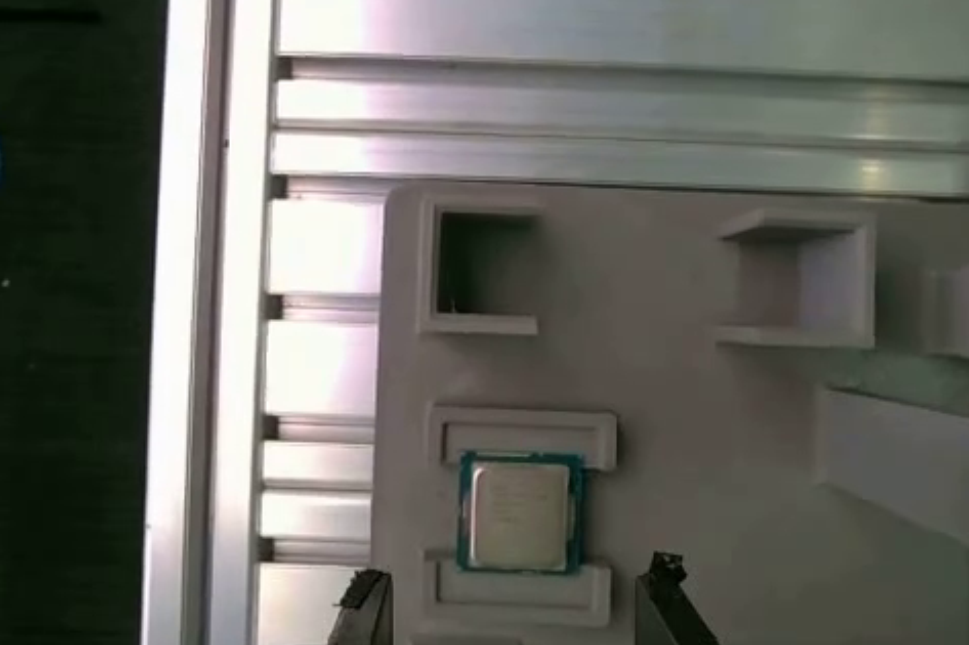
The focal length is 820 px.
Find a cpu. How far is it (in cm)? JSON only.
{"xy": [523, 512], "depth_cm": 24.6}
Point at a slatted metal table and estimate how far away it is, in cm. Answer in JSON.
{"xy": [634, 7], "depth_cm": 27.2}
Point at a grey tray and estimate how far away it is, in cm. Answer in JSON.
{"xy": [675, 455], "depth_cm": 26.1}
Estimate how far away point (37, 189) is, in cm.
113.5
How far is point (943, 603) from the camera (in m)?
0.261
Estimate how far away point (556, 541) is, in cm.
24.6
